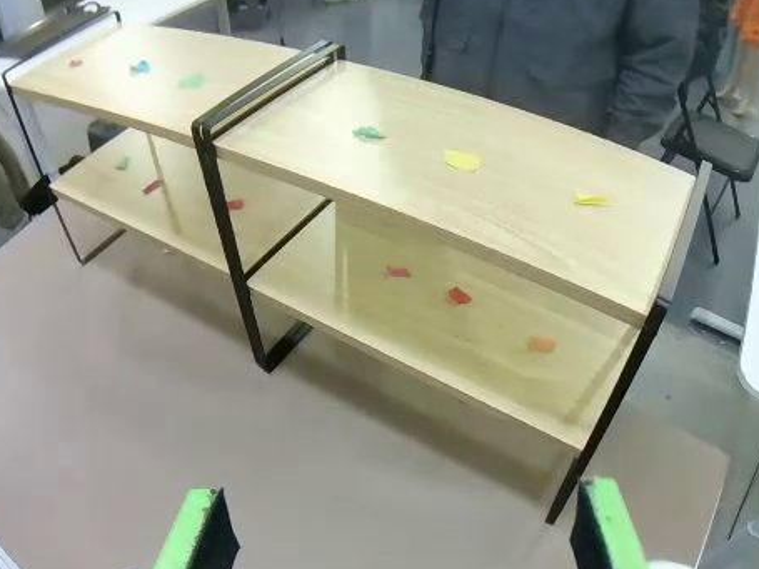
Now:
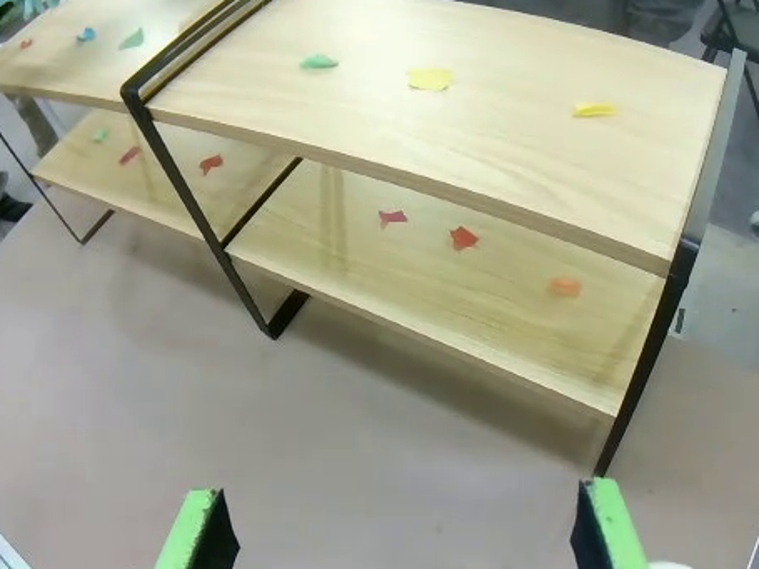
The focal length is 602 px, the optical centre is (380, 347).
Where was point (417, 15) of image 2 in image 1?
[451, 106]
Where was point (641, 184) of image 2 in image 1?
[625, 259]
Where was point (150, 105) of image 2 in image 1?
[217, 144]
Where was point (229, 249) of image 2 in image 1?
[250, 282]
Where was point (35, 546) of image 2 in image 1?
[18, 541]
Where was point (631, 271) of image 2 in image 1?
[597, 336]
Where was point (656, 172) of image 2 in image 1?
[636, 251]
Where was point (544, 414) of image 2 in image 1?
[509, 457]
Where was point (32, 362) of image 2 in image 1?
[25, 368]
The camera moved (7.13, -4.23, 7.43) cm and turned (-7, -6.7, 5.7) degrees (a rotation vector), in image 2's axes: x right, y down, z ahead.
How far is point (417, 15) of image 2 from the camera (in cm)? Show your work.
Same point in image 1: (451, 106)
Lens distortion: too large to triangulate
Depth ≈ 42.9 cm
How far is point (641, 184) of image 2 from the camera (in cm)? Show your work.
Same point in image 1: (625, 259)
Lens distortion: too large to triangulate
Depth ≈ 30.1 cm
